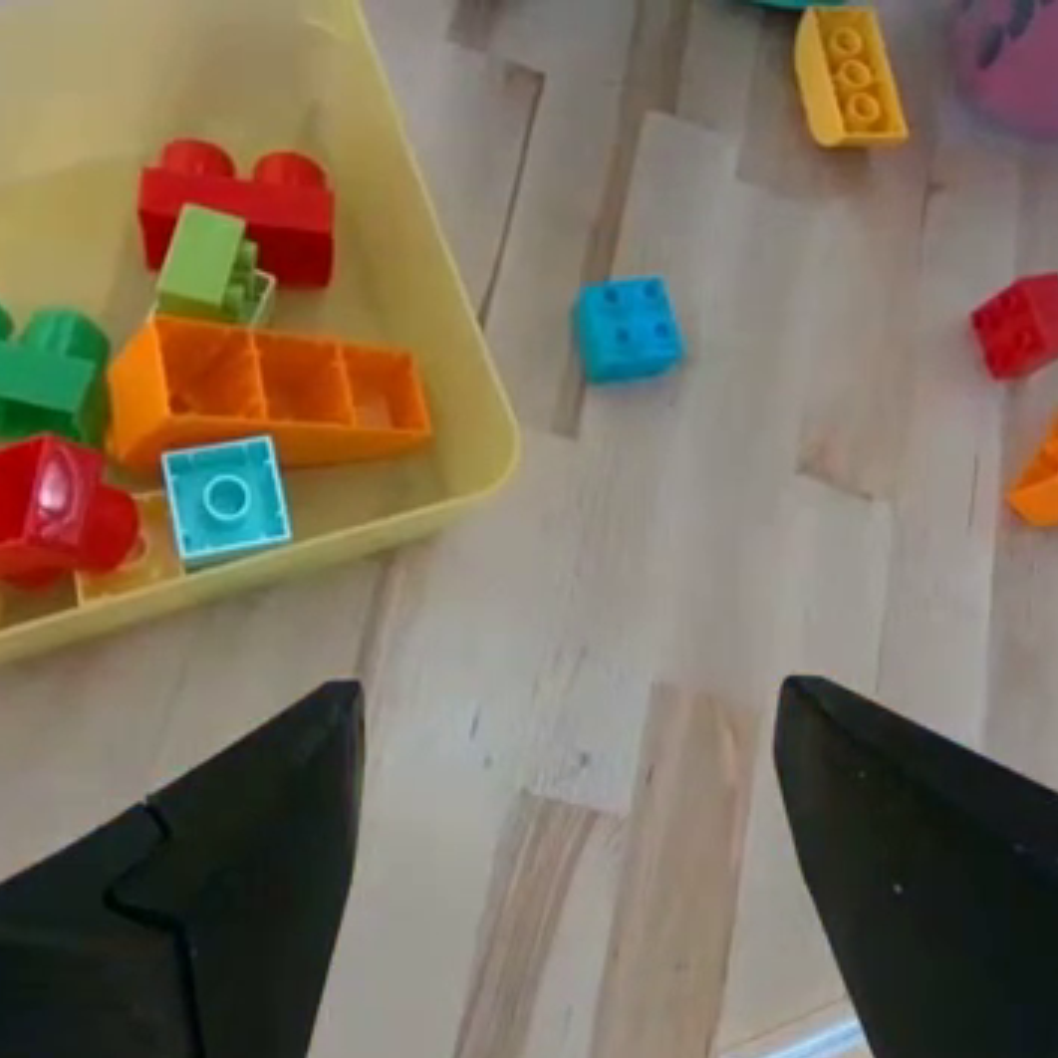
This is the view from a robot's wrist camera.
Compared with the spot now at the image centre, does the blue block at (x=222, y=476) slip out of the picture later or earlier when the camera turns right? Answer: Earlier.
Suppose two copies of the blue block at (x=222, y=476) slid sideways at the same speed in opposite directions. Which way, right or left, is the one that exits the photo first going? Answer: Left.
